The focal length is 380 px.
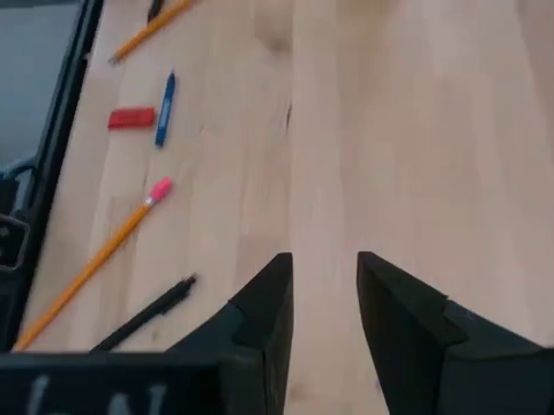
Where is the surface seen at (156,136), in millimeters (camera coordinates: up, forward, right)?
(71, 381, -121)

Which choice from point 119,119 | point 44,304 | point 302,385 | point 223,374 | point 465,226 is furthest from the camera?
point 119,119

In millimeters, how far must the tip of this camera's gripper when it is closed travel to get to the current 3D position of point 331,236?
219

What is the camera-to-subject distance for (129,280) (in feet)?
1.102

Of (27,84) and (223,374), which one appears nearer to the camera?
(223,374)

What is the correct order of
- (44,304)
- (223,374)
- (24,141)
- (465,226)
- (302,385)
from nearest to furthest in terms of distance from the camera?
(223,374) → (302,385) → (465,226) → (44,304) → (24,141)

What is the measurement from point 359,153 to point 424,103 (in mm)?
85

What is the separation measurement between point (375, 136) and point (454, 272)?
0.142m

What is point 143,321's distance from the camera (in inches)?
12.47

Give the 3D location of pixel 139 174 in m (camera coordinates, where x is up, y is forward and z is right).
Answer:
(0.032, 0.373, -0.135)

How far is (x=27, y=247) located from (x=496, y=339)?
0.392 meters

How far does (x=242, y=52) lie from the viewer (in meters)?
0.410

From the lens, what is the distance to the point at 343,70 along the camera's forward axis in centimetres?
38.5

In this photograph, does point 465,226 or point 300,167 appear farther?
point 300,167

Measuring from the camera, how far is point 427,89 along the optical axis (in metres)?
0.364

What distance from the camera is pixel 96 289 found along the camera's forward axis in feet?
1.106

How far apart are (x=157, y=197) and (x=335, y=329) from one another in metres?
0.199

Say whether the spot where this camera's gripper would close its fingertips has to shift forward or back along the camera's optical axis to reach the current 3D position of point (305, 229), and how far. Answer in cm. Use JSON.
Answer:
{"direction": "forward", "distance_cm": 22.2}

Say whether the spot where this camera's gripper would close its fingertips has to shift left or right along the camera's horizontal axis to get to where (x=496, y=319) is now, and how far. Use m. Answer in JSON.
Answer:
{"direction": "right", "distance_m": 0.157}

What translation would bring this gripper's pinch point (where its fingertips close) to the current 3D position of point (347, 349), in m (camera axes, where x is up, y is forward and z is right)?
(-0.093, 0.183, 0.041)

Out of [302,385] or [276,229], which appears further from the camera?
[276,229]

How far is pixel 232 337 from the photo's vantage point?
0.062m

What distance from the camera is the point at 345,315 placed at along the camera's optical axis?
0.301 meters

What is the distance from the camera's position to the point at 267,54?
0.405 metres

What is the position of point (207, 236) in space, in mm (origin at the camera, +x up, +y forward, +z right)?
(-26, 340, -62)

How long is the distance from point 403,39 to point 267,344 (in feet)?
1.339

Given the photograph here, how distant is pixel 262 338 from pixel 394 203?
0.945ft
